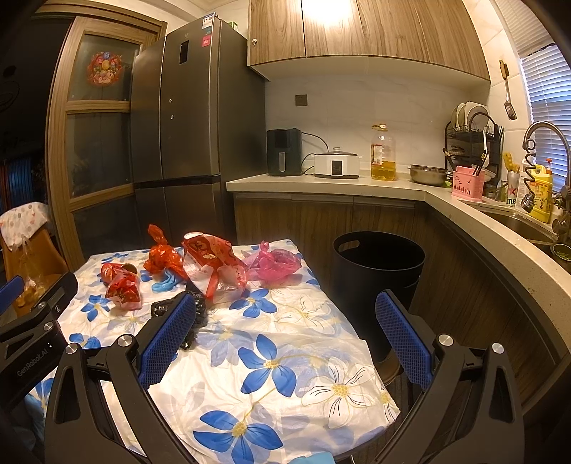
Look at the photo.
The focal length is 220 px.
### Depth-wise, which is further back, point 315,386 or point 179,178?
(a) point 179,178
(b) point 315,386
a

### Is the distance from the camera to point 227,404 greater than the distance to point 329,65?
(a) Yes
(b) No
b

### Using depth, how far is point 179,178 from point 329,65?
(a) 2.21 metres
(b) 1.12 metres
b

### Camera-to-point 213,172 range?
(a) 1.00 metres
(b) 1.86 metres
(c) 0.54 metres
a

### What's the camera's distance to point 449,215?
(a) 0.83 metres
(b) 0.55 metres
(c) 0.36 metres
b

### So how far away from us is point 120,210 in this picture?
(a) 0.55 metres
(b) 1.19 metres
b

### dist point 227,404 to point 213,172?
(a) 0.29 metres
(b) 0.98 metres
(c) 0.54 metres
b

